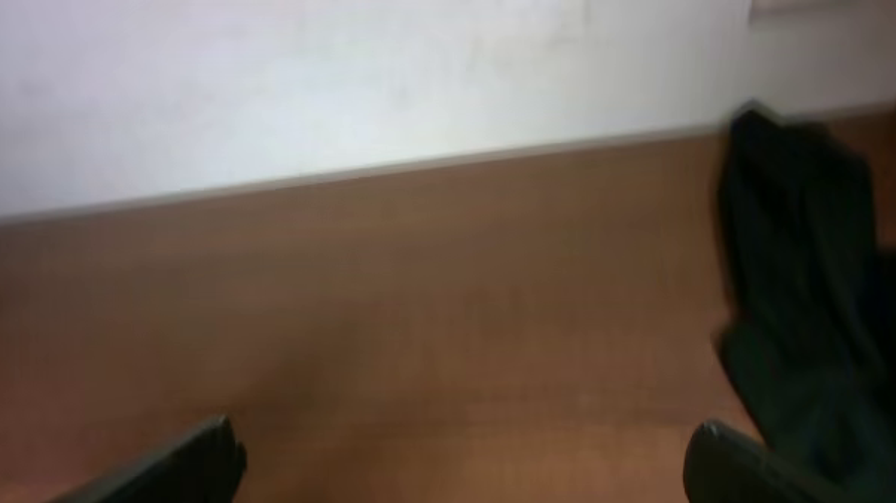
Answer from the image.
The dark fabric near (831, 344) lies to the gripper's right.
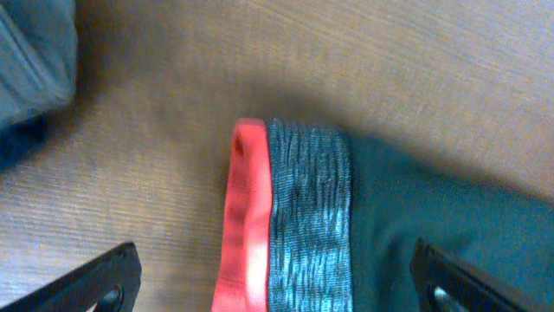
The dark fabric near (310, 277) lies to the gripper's right.
